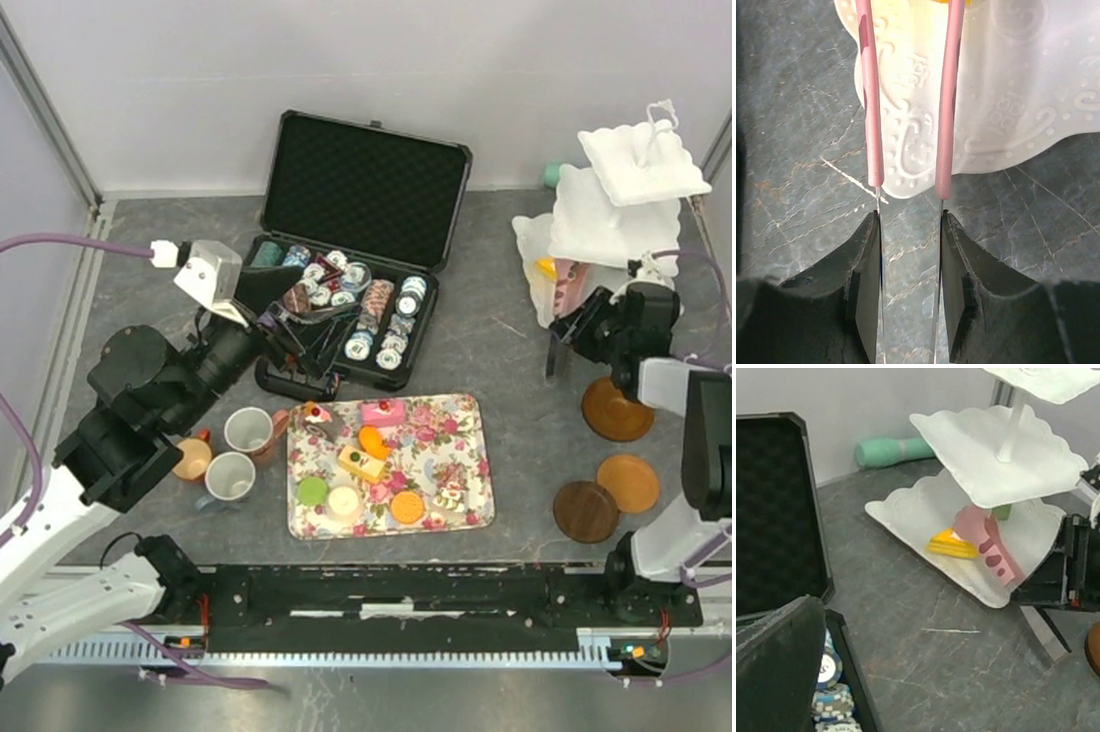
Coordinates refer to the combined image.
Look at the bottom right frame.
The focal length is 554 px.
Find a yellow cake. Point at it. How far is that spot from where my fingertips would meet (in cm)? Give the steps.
Where the fingertips would meet: pixel (981, 609), depth: about 14.9 cm
Yellow cake: pixel (951, 543), depth: about 72.3 cm
Forward = object depth - fingertip depth = 72.3 - 14.9 = 57.4 cm
Right of the fingertips: about -4.7 cm
Down from the fingertips: about -1.4 cm
Total distance = sqrt(forward^2 + right^2 + down^2) = sqrt(57.4^2 + (-4.7)^2 + (-1.4)^2) = 57.6 cm
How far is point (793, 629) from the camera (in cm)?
12.2
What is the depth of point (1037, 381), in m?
0.618
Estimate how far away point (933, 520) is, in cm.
77.4
